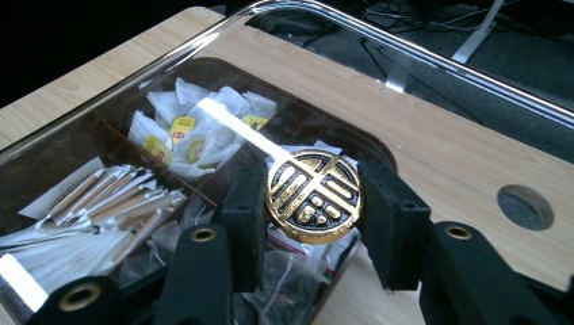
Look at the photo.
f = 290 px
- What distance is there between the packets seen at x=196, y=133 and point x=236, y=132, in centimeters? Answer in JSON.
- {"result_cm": 3.5}
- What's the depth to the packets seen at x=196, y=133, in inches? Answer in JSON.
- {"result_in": 10.4}
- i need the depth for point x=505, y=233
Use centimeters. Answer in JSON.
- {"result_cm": 27.0}
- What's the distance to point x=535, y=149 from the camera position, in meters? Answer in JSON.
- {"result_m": 0.327}
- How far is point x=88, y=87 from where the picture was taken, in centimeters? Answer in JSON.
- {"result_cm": 38.1}
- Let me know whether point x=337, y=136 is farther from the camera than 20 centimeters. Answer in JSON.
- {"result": true}
